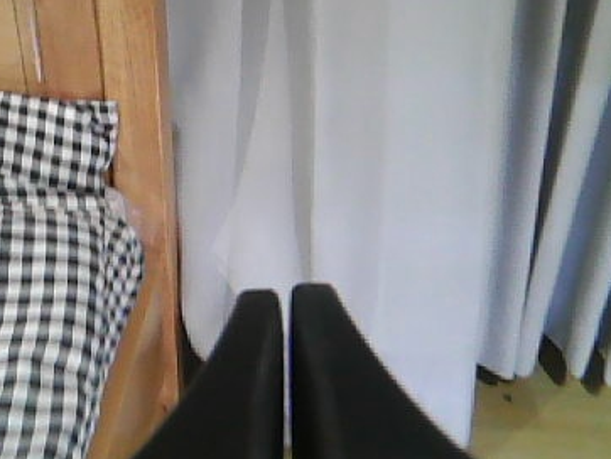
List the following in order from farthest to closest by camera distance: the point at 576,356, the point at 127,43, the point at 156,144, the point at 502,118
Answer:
1. the point at 576,356
2. the point at 502,118
3. the point at 156,144
4. the point at 127,43

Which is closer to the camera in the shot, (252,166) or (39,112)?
(39,112)

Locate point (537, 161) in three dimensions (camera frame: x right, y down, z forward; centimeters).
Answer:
(31.1, -9.2, 113.1)

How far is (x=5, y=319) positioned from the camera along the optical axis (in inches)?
27.66

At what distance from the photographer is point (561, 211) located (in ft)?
3.900

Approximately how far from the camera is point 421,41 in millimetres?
952

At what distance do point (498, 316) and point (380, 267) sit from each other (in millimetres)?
294

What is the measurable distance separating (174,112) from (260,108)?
104 mm

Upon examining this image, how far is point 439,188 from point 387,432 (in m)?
0.966

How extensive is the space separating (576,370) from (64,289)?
90.5 centimetres

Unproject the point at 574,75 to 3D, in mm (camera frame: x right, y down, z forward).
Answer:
(349, -201, 1084)

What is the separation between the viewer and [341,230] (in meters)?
1.031

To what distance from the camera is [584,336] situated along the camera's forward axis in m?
1.332

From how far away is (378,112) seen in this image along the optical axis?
38.98 inches

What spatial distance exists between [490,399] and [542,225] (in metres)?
0.327

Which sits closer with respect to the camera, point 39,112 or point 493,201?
point 39,112

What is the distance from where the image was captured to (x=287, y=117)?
3.241ft

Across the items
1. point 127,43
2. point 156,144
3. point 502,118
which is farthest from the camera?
point 502,118

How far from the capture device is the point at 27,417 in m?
0.643

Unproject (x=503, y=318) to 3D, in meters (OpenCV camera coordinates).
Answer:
(0.297, 0.131, 1.294)

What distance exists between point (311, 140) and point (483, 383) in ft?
2.089

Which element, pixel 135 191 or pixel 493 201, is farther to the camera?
pixel 493 201

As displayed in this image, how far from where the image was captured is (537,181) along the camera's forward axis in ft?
3.780
